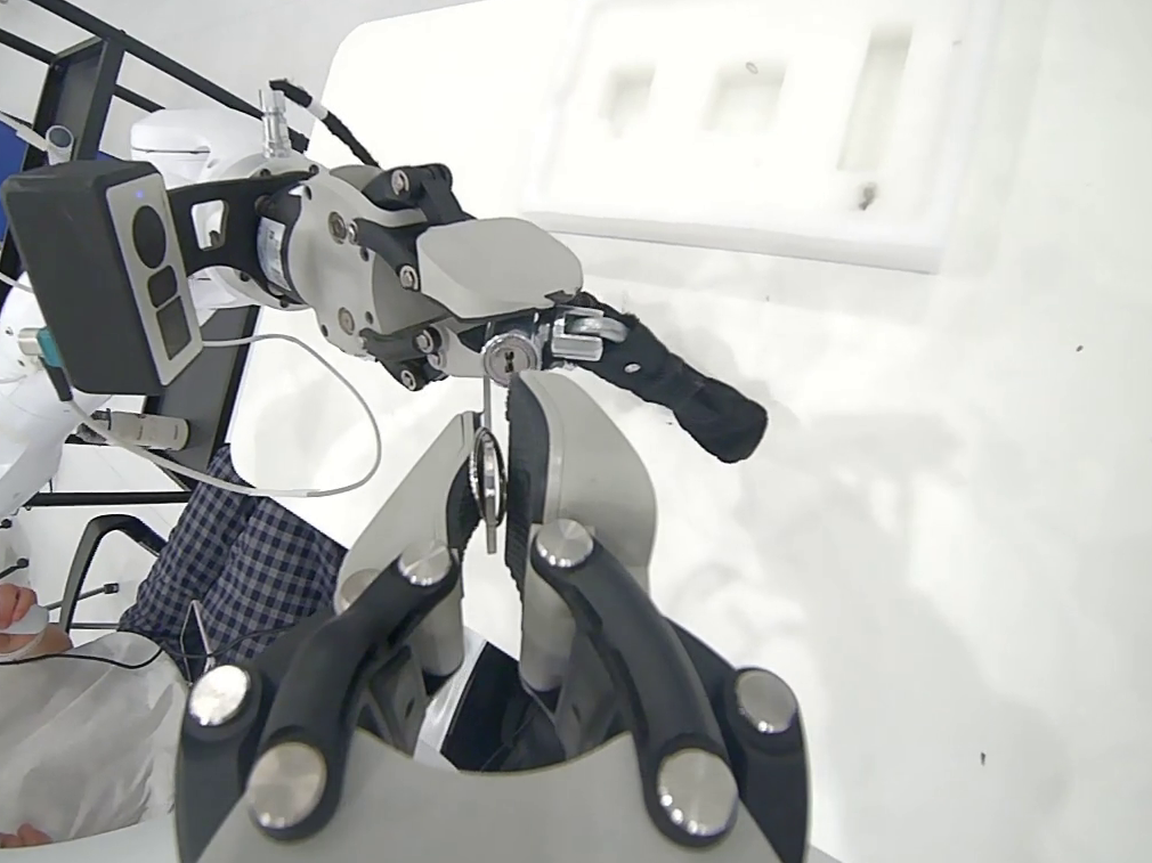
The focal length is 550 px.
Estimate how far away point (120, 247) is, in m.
0.15
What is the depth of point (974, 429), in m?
0.32
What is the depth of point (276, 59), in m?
1.88
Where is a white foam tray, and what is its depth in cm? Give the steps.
Position in the image: (776, 102)
Opposite edges: (560, 59), (977, 103)
Apparent span = √((977 − 560)² + (103 − 59)²) = 419 px
Real span ≈ 30.6 cm
Depth = focal length × real span ÷ apparent span = 550 × 30.6 ÷ 419 = 40.2 cm
